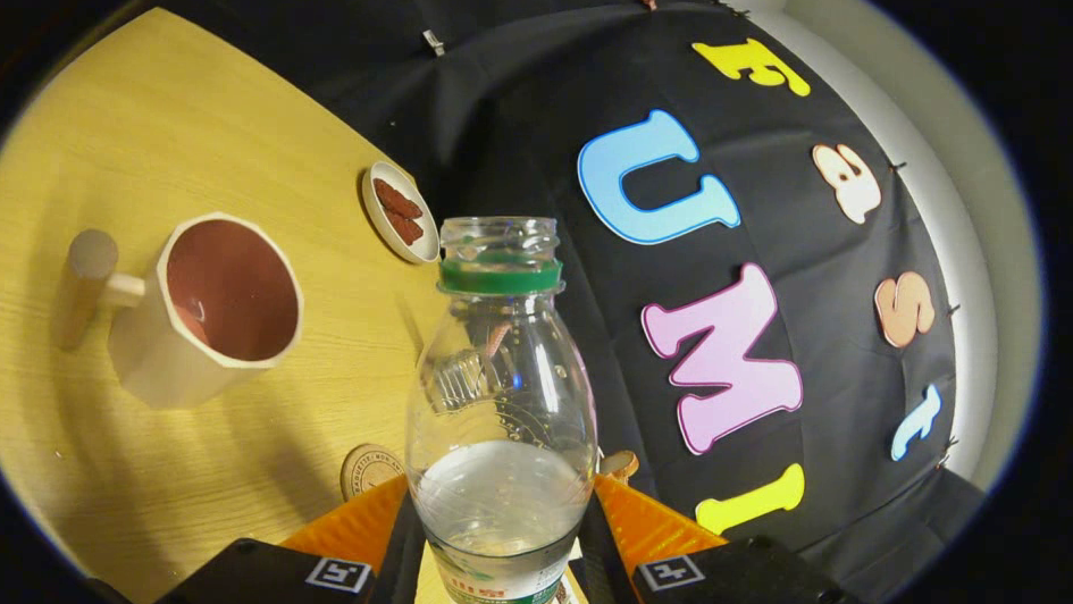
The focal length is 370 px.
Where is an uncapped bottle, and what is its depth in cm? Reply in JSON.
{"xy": [501, 410], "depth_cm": 9.0}
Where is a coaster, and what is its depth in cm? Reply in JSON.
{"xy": [369, 469], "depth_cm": 31.9}
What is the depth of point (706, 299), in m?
0.64
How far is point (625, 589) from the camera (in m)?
0.06
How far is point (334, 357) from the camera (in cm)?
35.7
